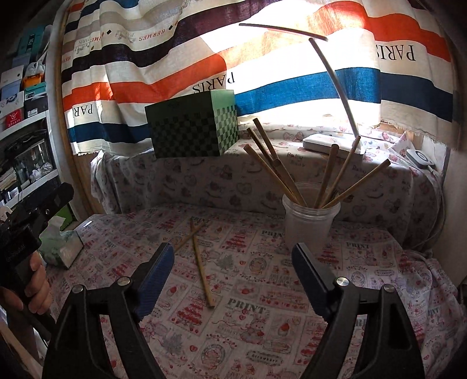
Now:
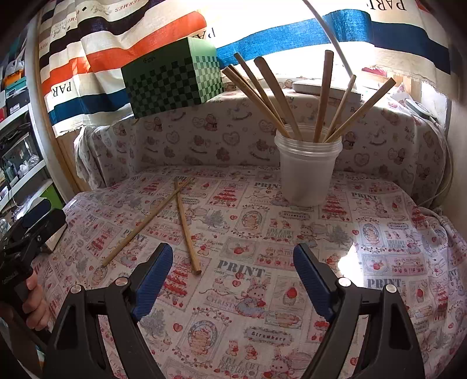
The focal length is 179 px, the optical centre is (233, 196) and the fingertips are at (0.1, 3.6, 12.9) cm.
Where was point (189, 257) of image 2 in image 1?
[204, 293]
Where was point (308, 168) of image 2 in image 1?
[308, 227]
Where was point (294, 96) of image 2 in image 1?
[303, 155]
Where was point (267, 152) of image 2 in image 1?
[275, 202]
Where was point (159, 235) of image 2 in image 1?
[178, 272]
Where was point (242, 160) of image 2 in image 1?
[253, 207]
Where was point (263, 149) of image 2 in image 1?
[272, 200]
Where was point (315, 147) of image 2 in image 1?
[315, 212]
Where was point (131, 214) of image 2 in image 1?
[150, 248]
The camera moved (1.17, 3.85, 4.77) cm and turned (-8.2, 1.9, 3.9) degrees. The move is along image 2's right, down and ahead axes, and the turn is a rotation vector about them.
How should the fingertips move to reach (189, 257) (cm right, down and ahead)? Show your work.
In image 1: (204, 293)
Lens distortion: noticeable, but triangulation still works here
Corrected for the turn = (204, 293) rotated by (8.2, -1.9, -3.9) degrees = (205, 264)
Parallax in x = 205 - 189 = 16 px
Pixels from centre = 205 - 233 = -28 px
Depth = (focal length * move right - pixels from centre * move ahead) / parallax = (179 * 1.17 - (-28) * 4.77) / 16 = (209.43 - (-133.56)) / 16 = 342.99 / 16 = 21.4 cm
Right of the camera ~ -5.6 cm
Down from the camera ~ 7.6 cm
From the fingertips = (right, down, depth) - fingertips = (-5.6, 7.6, 21.4) - (0.1, 3.6, 12.9) = (-5.7, 4.0, 8.5) cm
Between the fingers? no
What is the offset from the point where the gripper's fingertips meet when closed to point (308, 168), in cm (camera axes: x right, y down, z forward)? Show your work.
In image 1: (308, 227)
Lens distortion: too large to triangulate
Estimated depth ~ 21.3 cm
Right of the camera ~ 9.6 cm
Down from the camera ~ -3.6 cm
From the fingertips = (right, down, depth) - fingertips = (9.6, -3.6, 21.3) - (0.1, 3.6, 12.9) = (9.5, -7.2, 8.4) cm
Between the fingers? no
